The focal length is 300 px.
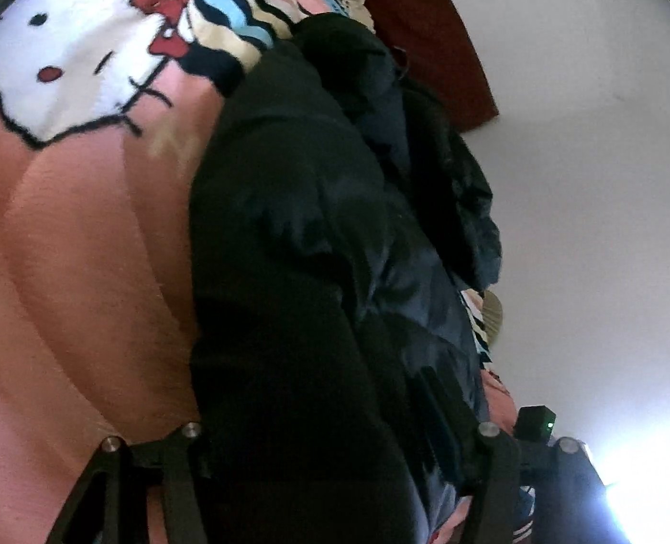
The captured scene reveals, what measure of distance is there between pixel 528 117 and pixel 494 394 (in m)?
1.900

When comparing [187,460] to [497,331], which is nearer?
[187,460]

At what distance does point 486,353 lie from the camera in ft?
2.907

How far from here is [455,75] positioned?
140.1cm

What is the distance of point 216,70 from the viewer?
0.136 m

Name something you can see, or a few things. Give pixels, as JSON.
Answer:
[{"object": "red pillow", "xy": [431, 45]}, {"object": "large black padded jacket", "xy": [297, 260]}, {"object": "white wall", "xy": [608, 212]}, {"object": "pink blanket", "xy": [68, 284]}]

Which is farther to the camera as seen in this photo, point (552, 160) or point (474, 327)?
point (552, 160)

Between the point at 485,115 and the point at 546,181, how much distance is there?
0.709m

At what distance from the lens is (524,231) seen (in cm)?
119.6

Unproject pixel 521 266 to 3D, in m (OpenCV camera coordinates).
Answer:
(0.831, -0.041, 1.132)

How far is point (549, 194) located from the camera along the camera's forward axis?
3.924ft

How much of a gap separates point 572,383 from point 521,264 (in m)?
0.577

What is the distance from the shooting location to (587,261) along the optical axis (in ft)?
3.088

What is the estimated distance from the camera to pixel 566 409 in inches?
29.24

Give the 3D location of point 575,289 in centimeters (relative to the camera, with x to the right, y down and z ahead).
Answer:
(100.7, 5.2, 92.9)

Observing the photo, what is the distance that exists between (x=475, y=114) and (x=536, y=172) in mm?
627

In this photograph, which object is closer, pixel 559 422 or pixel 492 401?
pixel 492 401

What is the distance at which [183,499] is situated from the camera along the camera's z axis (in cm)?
4.5
